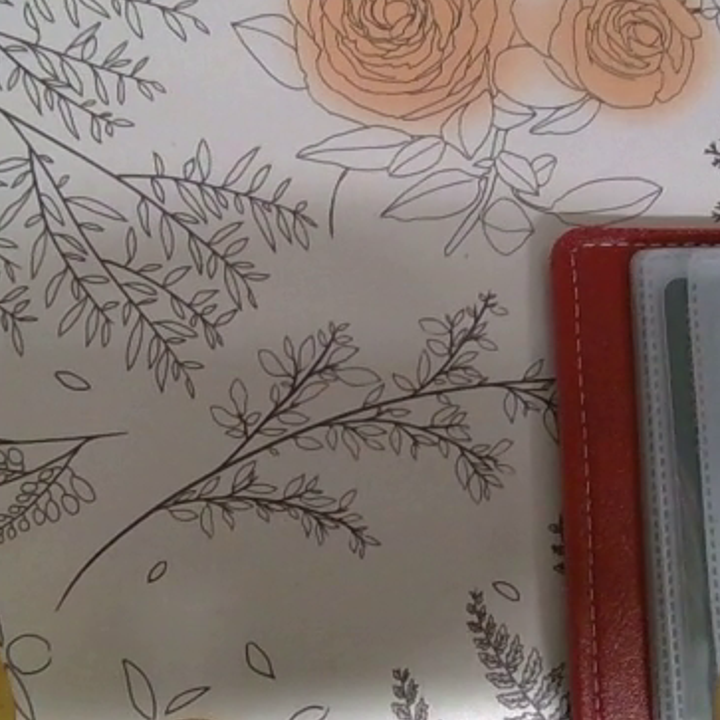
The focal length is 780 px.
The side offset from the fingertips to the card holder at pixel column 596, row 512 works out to 35 mm right.
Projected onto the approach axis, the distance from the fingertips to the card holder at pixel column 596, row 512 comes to 38 mm.
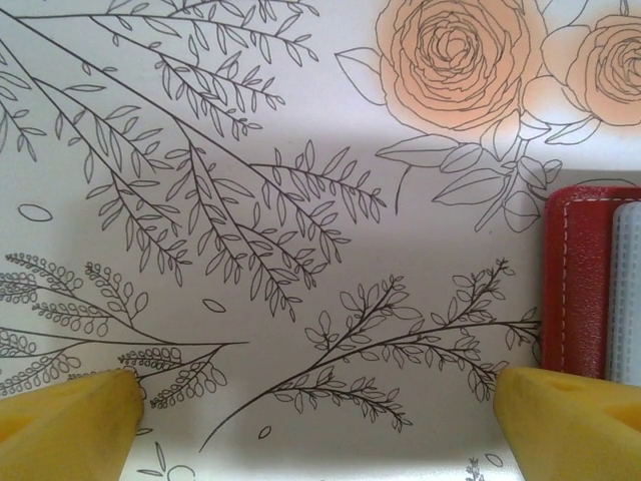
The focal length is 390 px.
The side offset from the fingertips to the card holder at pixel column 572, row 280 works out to 56 mm right.
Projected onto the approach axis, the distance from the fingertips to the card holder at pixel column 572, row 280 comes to 8 mm.
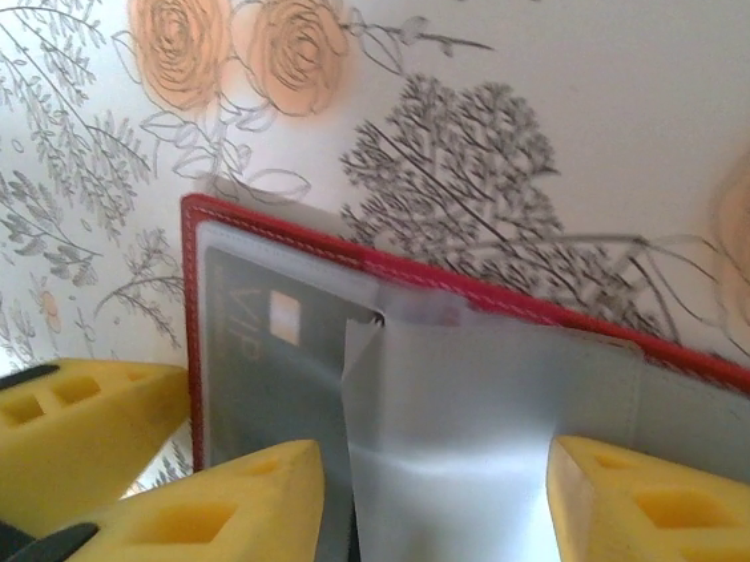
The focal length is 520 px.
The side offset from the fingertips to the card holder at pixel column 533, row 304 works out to 18 mm right.
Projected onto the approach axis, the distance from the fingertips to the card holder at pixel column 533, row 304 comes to 12 mm.
